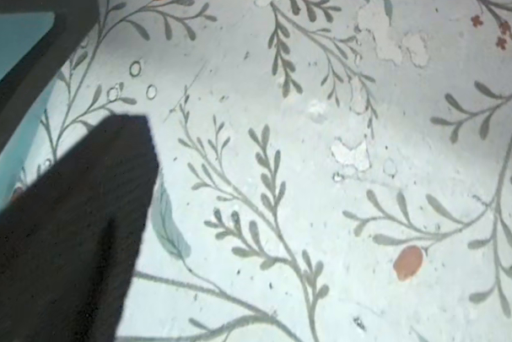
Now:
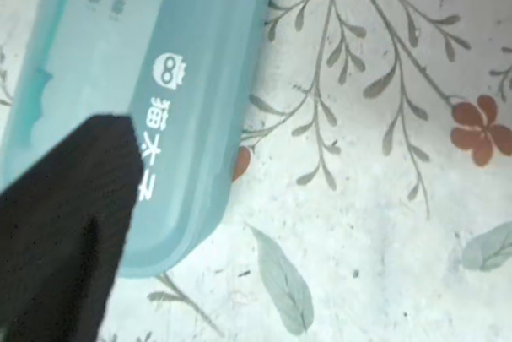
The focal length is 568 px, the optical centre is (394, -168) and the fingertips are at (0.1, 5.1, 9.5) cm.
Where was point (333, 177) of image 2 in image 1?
[508, 303]
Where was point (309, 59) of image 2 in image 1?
[491, 171]
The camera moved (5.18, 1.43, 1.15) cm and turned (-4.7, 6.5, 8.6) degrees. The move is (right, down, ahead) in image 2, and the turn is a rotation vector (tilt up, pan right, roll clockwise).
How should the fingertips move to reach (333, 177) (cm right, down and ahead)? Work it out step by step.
Same point in image 1: (508, 303)
Lens distortion: small
Without the rotation = (508, 303) rotated by (4.7, -6.5, -8.6) degrees = (498, 205)
Parallax in x = 498 - 333 = 165 px
Pixels from centre = 498 - 394 = 104 px
Depth = (focal length * move right - pixels from centre * move ahead) / parallax = (568 * 5.18 - 104 * 1.15) / 165 = (2942.24 - 119.6) / 165 = 2822.64 / 165 = 17.1 cm
Right of the camera ≈ -1.8 cm
Down from the camera ≈ 9.7 cm
From the fingertips = (right, down, depth) - fingertips = (-1.8, 9.7, 17.1) - (0.1, 5.1, 9.5) = (-1.9, 4.6, 7.6) cm
Is that point where the fingertips would close? no
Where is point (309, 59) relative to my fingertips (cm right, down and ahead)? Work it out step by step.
Same point in image 1: (491, 171)
Lens distortion: small
Without the rotation = (491, 171) rotated by (4.7, -6.5, -8.6) degrees = (466, 93)
Parallax in x = 466 - 309 = 157 px
Pixels from centre = 466 - 394 = 72 px
Depth = (focal length * move right - pixels from centre * move ahead) / parallax = (568 * 5.18 - 72 * 1.15) / 157 = (2942.24 - 82.8) / 157 = 2859.44 / 157 = 18.2 cm
Right of the camera ≈ -2.7 cm
Down from the camera ≈ 6.8 cm
From the fingertips = (right, down, depth) - fingertips = (-2.7, 6.8, 18.2) - (0.1, 5.1, 9.5) = (-2.8, 1.7, 8.7) cm
Is that point where the fingertips would close? no
